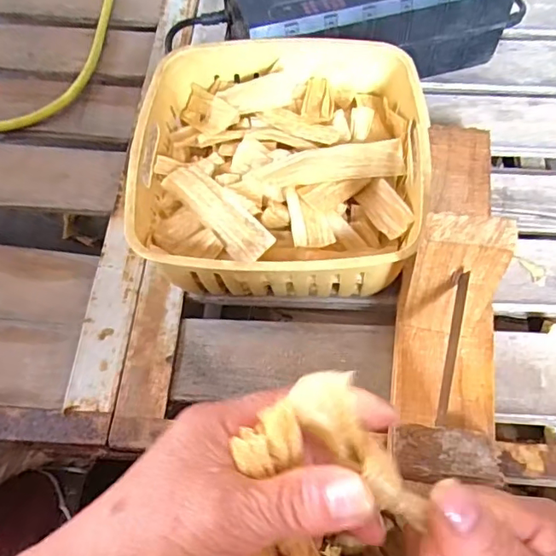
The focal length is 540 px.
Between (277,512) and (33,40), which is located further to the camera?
(33,40)

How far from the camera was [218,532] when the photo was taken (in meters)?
0.185

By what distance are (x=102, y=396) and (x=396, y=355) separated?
19.3 cm

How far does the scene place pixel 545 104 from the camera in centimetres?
45.0

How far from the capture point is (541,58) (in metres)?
0.479

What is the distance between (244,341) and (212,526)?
18.9 cm

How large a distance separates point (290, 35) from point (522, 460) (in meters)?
0.326

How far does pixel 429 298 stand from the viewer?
11.96 inches

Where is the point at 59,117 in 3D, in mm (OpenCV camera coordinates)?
(-185, -136, 454)

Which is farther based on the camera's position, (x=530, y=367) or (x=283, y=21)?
(x=283, y=21)

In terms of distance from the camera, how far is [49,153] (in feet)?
1.424

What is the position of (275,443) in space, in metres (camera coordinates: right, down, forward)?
(-0.001, 0.062, 0.203)

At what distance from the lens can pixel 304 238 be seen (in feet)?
1.090

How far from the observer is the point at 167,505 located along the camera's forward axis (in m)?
0.193

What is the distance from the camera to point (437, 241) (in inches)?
10.18

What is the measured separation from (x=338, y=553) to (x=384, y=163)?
0.993ft

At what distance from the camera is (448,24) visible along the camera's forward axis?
1.380 ft

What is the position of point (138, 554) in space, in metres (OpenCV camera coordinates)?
(-0.048, 0.096, 0.185)

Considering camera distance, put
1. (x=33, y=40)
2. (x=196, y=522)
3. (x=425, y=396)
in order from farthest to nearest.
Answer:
(x=33, y=40) > (x=425, y=396) > (x=196, y=522)

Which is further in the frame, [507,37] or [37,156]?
[507,37]

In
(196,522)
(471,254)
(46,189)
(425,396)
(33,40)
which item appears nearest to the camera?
(196,522)

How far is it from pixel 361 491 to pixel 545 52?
460mm

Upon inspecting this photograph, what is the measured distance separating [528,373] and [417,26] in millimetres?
271
